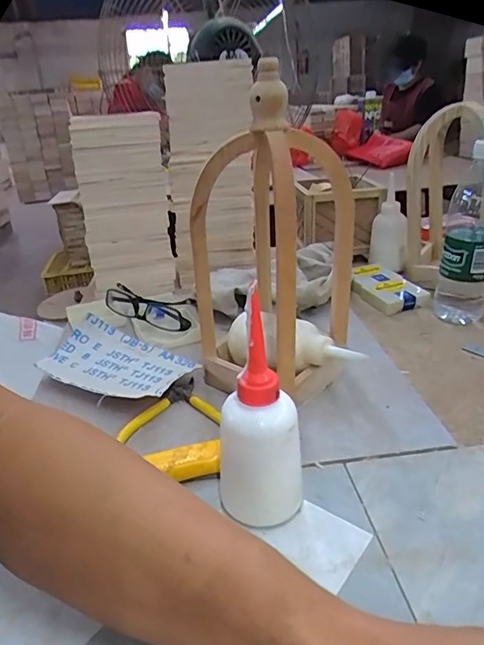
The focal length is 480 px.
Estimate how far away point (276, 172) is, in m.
0.407
